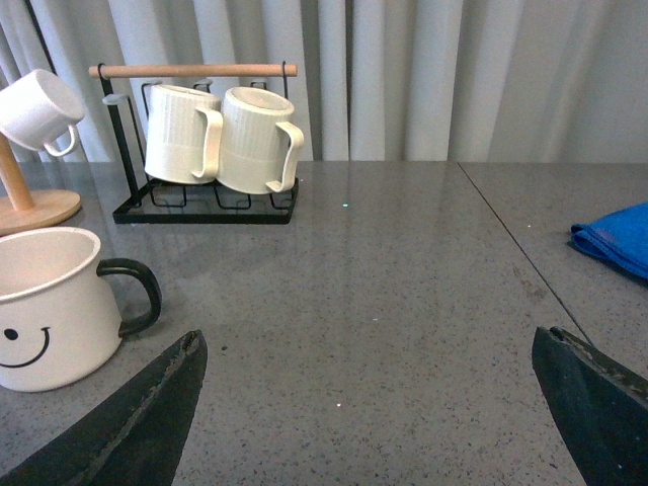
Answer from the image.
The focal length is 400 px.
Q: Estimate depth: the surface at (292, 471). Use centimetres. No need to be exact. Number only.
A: 23
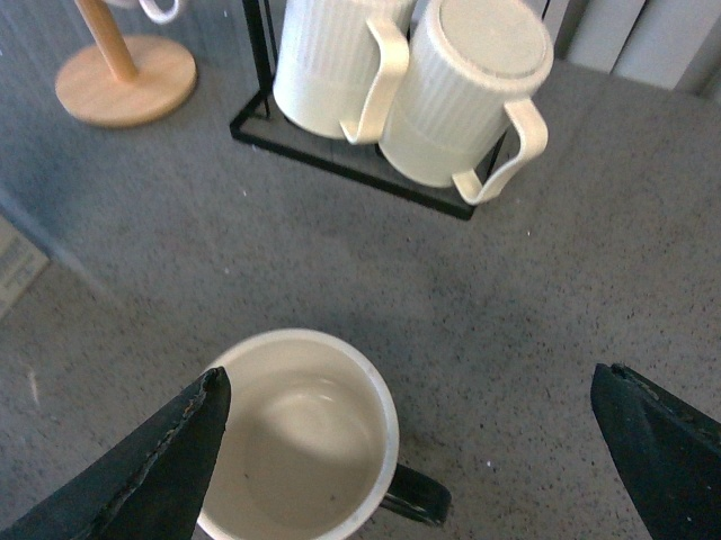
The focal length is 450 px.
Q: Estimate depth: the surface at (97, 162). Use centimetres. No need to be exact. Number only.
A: 39
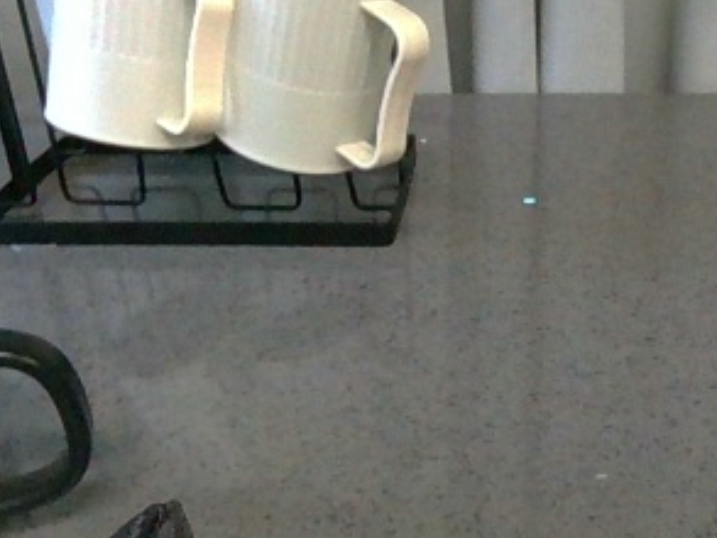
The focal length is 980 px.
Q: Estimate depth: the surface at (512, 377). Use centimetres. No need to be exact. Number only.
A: 40
